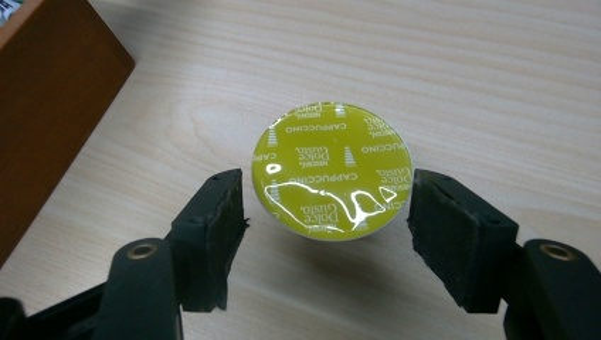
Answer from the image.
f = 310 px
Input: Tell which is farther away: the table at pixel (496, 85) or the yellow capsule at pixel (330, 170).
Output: table
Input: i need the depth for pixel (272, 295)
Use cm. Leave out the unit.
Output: 12
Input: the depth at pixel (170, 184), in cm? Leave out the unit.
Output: 14
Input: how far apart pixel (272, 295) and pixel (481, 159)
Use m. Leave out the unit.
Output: 0.11
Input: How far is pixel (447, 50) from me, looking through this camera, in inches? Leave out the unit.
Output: 6
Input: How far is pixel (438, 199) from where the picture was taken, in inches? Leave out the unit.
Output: 3
